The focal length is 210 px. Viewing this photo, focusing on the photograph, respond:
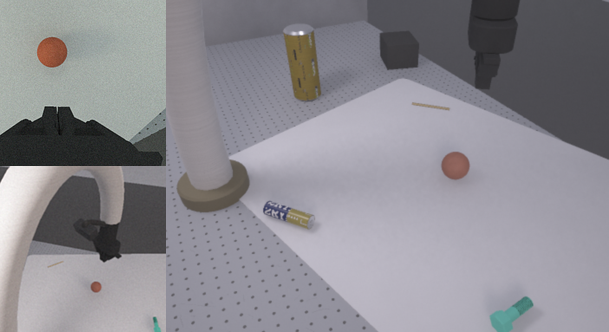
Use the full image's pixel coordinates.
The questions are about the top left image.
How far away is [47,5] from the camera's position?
10.39 inches

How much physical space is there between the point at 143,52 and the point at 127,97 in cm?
7.2

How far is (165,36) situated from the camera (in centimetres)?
30.6

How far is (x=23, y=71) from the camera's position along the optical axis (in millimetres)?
295

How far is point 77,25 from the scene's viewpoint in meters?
0.280

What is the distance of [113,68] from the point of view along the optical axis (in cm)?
31.4

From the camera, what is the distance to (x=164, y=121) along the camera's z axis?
14.44 inches

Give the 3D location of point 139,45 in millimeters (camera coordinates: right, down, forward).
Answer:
(77, -52, 306)

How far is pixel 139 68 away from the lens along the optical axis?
320mm

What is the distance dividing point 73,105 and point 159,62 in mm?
137

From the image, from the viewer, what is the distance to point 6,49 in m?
0.278

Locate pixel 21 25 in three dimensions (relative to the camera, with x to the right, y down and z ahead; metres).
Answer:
(-0.083, -0.078, 0.268)

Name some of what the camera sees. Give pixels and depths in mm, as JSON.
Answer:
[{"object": "ball", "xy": [51, 51], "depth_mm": 250}]
